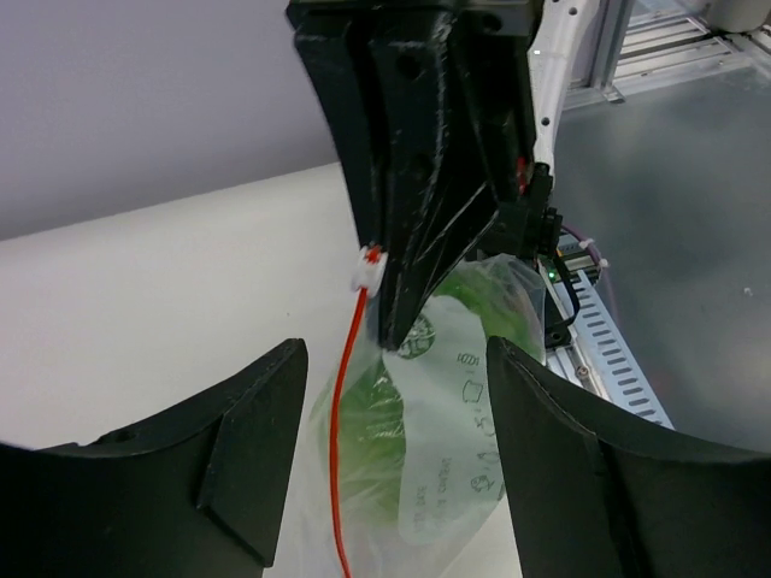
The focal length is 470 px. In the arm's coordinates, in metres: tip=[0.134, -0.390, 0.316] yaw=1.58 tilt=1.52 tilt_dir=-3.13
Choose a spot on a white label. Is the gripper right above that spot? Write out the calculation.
White label: at (451, 476)
Where the gripper would land: (421, 432)
Offset right in the image ≈ 0.011 m
Offset up in the image ≈ -0.013 m
Image right, in the arm's axes = (cos(yaw), sin(yaw)) = (cos(1.58), sin(1.58)) = (-0.009, 1.000)
Image up, in the arm's axes = (-sin(yaw), cos(yaw)) = (-1.000, -0.009)
Move = offset right · image right + offset up · image up = 0.011 · (-0.009, 1.000) + (-0.013) · (-1.000, -0.009) = (0.013, 0.011) m
Target = tip + move = (0.134, -0.390) + (0.013, 0.011) = (0.147, -0.379) m
Distance to move = √(0.013² + 0.011²) = 0.017 m
Lined up (within 0.02 m)? 0.017 < 0.02, so yes
